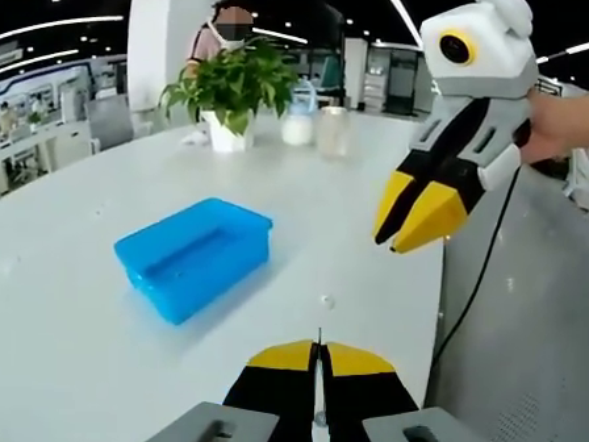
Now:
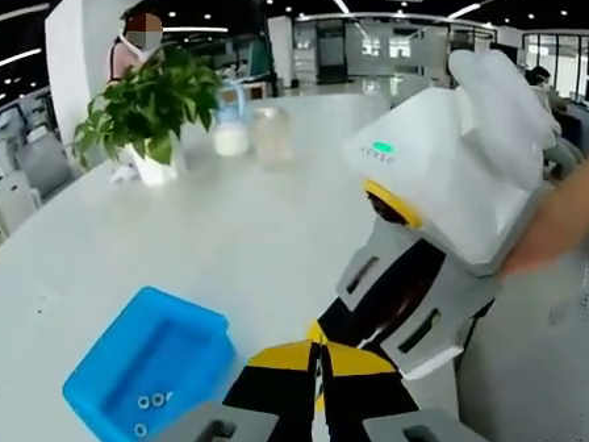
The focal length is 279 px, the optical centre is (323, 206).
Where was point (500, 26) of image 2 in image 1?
[565, 84]
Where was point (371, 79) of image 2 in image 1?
hidden
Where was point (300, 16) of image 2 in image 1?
[376, 42]
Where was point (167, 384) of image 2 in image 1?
[203, 269]
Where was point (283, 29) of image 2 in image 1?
[358, 51]
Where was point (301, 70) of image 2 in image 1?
[369, 94]
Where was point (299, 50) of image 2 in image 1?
[370, 75]
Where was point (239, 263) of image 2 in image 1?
[287, 210]
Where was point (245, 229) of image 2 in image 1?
[296, 191]
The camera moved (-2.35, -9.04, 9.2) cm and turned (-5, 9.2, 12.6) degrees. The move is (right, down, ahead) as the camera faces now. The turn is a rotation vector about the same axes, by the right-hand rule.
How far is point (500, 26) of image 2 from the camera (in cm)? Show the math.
In image 1: (565, 84)
Lens distortion: too large to triangulate
Depth by eye ≈ 440.7 cm
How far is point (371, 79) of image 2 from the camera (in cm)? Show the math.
In image 1: hidden, so can't triangulate
Depth by eye ≈ 547.9 cm
